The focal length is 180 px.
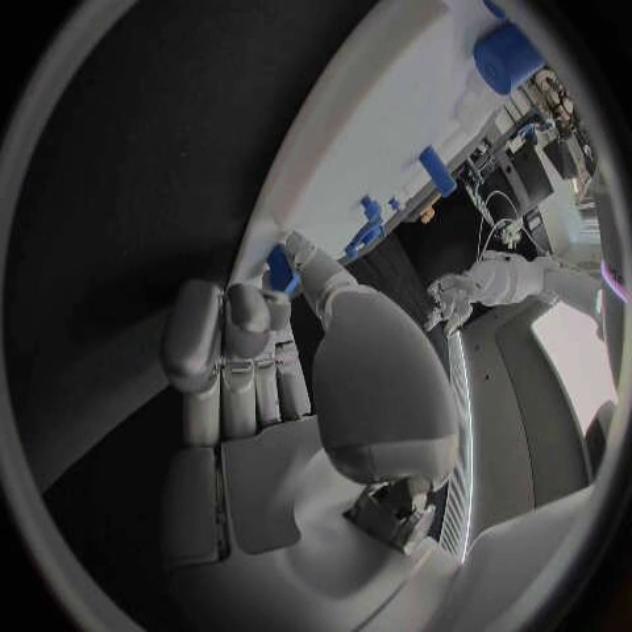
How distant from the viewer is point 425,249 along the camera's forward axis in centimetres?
225.0

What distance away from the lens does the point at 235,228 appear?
86mm

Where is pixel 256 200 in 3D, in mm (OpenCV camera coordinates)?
(-28, -47, 80)

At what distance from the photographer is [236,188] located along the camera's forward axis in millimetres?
65

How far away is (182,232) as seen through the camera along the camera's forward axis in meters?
0.061

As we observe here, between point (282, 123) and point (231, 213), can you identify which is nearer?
point (282, 123)

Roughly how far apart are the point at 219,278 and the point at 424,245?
2.886 meters

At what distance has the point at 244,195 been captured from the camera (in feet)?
0.235

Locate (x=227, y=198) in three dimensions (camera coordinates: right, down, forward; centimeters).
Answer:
(-3.7, -4.1, 6.6)

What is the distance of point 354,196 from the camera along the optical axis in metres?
0.108

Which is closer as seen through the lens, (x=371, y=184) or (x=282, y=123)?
(x=282, y=123)

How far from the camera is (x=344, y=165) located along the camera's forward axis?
2.71 inches

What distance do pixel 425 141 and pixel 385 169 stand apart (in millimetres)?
46

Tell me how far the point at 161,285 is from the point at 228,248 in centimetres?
4.1

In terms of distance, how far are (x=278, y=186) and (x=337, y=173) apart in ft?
0.091

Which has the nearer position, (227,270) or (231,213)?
(231,213)

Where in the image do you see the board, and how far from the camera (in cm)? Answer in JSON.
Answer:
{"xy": [383, 133], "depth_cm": 6.2}

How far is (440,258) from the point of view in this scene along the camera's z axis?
2.167m
